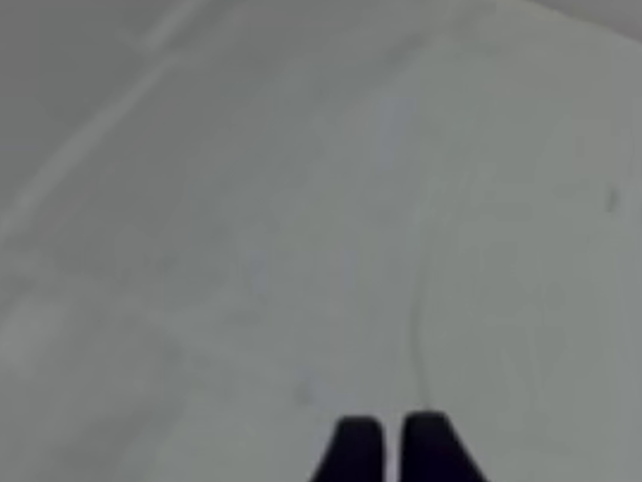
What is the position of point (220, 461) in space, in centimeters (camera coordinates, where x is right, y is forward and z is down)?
(-3.7, 32.7, 8.0)

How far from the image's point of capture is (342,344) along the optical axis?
380 millimetres

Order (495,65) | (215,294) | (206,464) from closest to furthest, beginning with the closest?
(206,464) → (215,294) → (495,65)

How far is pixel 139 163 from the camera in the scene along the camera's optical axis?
441 millimetres

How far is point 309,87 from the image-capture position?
0.51 m

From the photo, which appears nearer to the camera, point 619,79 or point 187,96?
point 187,96

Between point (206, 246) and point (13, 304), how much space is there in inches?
3.57

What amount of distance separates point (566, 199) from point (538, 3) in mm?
236

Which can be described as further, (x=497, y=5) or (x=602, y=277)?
(x=497, y=5)

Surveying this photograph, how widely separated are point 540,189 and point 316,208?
0.13 meters

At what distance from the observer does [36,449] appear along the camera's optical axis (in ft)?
1.04

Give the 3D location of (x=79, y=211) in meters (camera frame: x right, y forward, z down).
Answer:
(-0.109, 0.409, -0.014)

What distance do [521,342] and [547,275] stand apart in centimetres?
5.2

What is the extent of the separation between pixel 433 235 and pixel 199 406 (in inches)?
6.07

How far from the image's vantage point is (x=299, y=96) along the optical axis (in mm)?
506

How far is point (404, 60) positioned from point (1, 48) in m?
0.24

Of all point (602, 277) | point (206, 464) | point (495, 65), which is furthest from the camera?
point (495, 65)

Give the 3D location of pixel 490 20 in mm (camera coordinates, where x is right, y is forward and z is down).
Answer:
(116, 621, -153)

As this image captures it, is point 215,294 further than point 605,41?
No

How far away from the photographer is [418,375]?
1.229 feet

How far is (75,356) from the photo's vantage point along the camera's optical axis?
1.150ft

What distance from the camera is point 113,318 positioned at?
36.7 centimetres

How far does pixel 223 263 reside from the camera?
403mm
